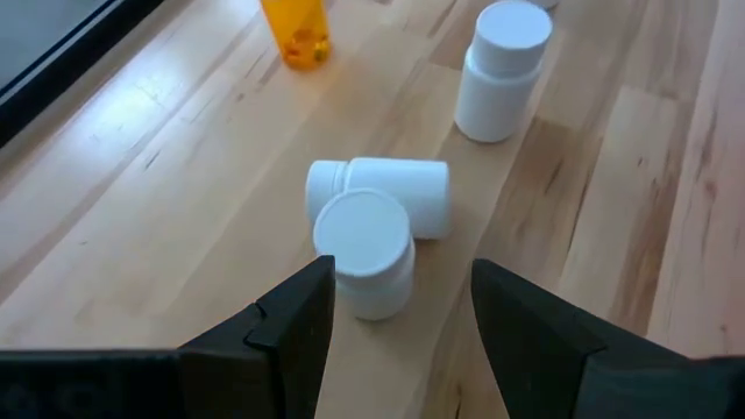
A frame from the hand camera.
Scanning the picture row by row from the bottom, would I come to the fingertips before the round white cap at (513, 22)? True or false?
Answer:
True.
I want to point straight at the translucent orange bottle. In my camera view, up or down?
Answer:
Camera frame says up.
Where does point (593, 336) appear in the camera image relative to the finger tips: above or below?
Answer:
In the camera image, point (593, 336) is below the finger tips.
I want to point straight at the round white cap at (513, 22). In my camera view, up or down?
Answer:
Camera frame says up.
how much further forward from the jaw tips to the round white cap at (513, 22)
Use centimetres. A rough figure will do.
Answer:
Still 10 cm.
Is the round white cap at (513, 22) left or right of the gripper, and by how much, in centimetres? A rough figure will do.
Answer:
Maybe 6 cm to the right.
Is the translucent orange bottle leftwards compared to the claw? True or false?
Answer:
True.
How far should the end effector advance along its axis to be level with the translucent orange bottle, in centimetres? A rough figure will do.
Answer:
19 cm more.
